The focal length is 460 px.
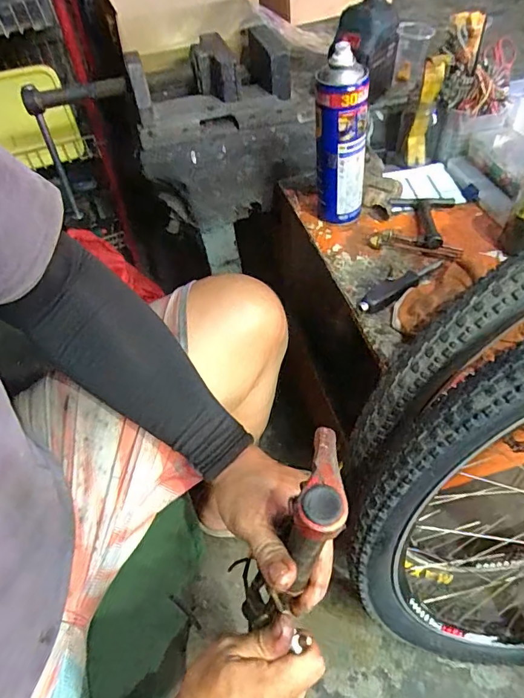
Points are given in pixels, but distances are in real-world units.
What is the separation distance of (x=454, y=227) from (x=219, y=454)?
48.7 cm

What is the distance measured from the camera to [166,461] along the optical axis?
491mm

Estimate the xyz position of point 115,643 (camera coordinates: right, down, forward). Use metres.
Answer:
(-0.162, 0.325, 0.502)

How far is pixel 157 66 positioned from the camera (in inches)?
30.84

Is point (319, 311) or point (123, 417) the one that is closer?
point (123, 417)

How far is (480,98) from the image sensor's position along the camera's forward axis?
677mm

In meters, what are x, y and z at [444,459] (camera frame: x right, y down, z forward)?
(0.165, 0.100, 0.412)

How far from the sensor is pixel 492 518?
66.7 centimetres

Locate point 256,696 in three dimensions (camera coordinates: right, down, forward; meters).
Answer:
(-0.004, 0.262, 0.344)

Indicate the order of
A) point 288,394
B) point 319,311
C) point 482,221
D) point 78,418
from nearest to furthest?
point 78,418 < point 482,221 < point 319,311 < point 288,394

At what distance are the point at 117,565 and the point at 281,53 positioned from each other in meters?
0.728

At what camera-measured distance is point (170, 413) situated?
16.25 inches

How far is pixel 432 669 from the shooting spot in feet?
2.370

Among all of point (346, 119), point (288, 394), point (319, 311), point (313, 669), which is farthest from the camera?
point (288, 394)

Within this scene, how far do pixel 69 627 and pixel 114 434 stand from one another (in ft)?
0.575

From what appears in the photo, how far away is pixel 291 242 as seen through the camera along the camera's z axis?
0.870 meters

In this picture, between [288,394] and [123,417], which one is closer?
[123,417]

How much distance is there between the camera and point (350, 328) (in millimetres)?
926

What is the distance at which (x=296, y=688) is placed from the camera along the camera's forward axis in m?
0.350

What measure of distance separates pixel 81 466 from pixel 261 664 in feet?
0.790

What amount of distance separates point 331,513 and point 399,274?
0.402m

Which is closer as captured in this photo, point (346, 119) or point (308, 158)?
point (346, 119)

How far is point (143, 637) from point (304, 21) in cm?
123.6
